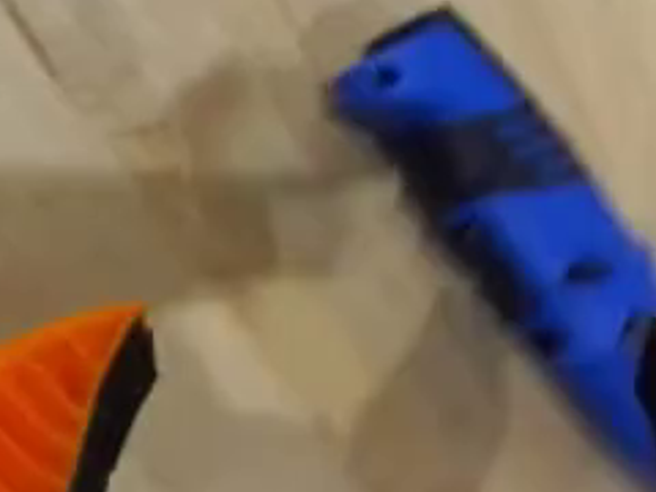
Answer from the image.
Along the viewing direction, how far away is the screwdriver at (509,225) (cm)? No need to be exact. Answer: 28
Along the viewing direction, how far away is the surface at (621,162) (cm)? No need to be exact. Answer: 35
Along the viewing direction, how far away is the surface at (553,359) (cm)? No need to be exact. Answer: 30
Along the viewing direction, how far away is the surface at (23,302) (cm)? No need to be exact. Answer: 27
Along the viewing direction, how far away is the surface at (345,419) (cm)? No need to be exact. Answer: 31
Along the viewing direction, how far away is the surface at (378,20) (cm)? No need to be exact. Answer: 31
